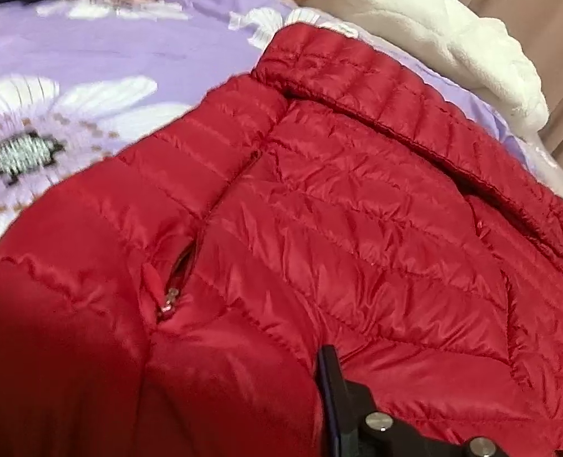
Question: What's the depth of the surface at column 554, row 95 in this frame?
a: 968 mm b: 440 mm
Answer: a: 968 mm

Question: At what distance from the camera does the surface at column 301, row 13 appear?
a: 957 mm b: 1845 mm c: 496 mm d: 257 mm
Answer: c: 496 mm

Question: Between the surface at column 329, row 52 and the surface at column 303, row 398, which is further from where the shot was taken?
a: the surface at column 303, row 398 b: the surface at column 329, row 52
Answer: b: the surface at column 329, row 52

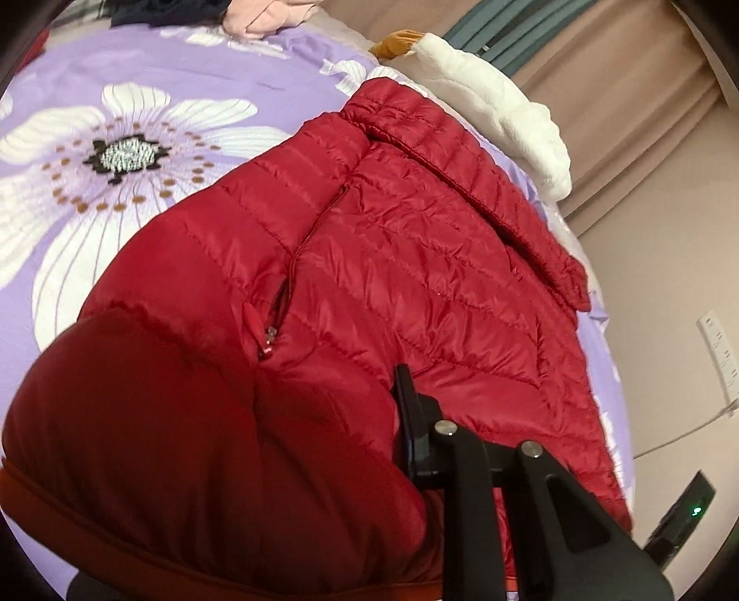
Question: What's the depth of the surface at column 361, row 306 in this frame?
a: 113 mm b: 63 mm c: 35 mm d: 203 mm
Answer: a: 113 mm

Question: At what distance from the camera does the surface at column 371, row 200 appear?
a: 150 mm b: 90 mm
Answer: a: 150 mm

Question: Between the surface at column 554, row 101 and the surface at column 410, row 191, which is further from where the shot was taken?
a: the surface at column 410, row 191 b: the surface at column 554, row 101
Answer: b: the surface at column 554, row 101

